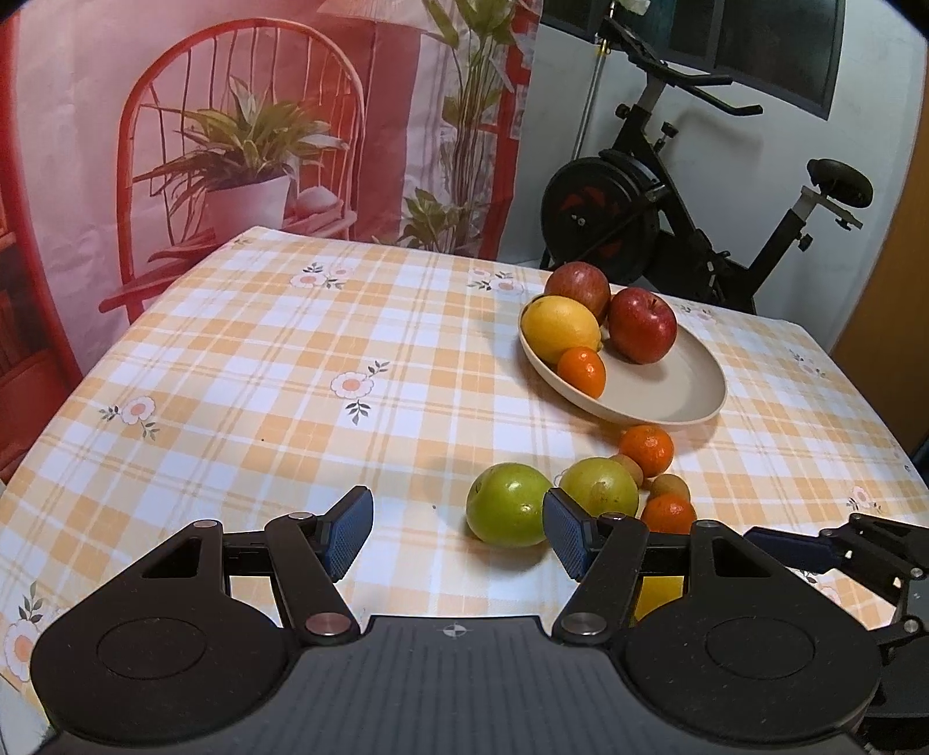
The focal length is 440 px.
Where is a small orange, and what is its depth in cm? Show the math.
Location: (580, 371)
Opposite edges: (561, 356), (606, 383)
Apparent size = √((606 - 561)² + (383 - 356)²) = 52 px
True size ≈ 3.8 cm
Depth = focal length × true size / apparent size = 440 × 3.8 / 52 = 32.2 cm
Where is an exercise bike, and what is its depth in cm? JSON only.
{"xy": [666, 203], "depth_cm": 112.9}
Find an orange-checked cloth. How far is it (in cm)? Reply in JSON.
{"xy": [262, 378], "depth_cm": 30.3}
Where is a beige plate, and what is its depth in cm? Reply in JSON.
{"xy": [690, 394], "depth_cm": 34.5}
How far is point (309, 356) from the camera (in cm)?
32.9
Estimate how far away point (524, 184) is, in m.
1.48
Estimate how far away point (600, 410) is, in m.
0.29
